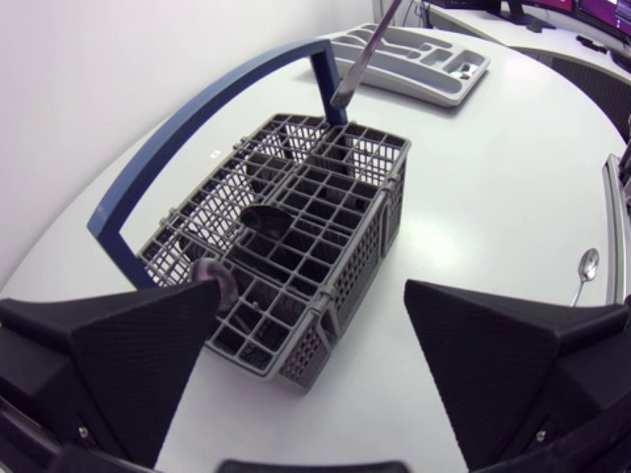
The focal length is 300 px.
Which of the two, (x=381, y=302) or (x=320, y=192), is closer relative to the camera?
(x=320, y=192)

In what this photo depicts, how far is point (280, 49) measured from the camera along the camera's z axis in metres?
0.165

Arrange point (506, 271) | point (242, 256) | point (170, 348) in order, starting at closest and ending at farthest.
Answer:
point (170, 348), point (242, 256), point (506, 271)

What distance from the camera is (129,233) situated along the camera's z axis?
0.397m

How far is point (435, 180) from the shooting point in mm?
364

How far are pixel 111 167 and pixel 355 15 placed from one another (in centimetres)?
111.9

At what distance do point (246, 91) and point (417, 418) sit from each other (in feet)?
2.204

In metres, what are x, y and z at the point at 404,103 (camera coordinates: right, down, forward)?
(0.162, -0.238, 0.483)

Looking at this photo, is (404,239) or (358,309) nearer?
(358,309)

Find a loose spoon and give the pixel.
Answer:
(584, 267)

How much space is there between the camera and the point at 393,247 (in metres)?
0.318

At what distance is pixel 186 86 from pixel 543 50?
1.139 meters

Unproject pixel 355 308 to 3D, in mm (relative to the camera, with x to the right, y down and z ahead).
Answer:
(38, 69, 279)

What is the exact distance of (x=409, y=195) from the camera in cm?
35.6

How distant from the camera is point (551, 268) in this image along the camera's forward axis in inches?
10.31

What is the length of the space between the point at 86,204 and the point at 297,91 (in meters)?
0.499

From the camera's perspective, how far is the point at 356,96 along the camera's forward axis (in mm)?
515

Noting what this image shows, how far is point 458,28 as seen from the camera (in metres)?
0.892
